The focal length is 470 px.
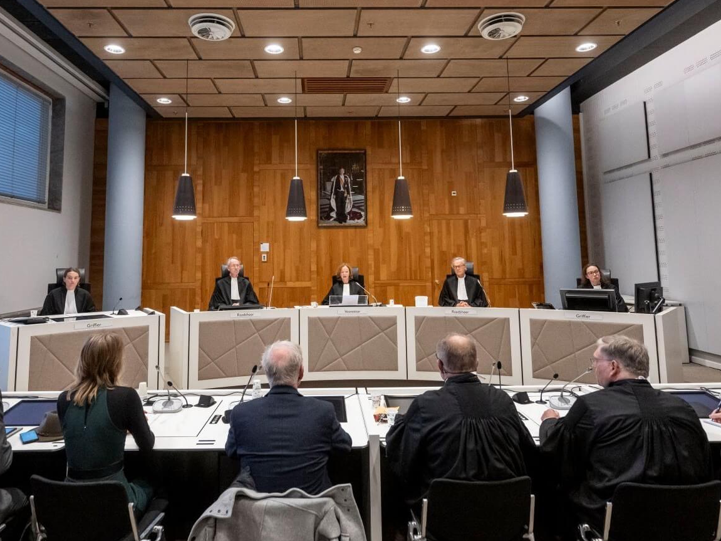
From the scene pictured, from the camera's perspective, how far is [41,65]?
5769 millimetres

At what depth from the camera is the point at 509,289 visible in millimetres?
7765

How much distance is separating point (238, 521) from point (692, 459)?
170cm

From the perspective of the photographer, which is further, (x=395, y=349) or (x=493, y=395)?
(x=395, y=349)

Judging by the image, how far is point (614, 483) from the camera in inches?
72.6

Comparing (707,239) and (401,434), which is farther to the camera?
(707,239)

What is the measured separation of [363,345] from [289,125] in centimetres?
432

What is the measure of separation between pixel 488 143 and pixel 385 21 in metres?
3.85

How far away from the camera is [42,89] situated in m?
5.84

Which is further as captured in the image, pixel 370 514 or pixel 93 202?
pixel 93 202

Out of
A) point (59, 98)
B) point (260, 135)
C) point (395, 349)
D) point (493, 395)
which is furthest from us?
point (260, 135)

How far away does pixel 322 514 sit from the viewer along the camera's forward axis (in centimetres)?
144

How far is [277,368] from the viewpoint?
203 centimetres

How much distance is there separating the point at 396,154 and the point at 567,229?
2.87 metres

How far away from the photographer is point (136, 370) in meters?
4.02

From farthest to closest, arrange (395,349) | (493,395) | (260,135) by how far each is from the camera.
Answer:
(260,135)
(395,349)
(493,395)

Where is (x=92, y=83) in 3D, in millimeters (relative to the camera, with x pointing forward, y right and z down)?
(6795, -3943, -2742)

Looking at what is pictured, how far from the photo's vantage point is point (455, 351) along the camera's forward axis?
2.08 metres

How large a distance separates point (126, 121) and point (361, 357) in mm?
4666

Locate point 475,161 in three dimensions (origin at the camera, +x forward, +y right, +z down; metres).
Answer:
(7.82, 1.88, -1.79)

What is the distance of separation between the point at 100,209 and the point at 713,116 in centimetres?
829

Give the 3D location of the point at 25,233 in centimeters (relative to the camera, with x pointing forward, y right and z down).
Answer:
(551, -404, -44)

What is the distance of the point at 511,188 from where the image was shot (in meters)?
5.42
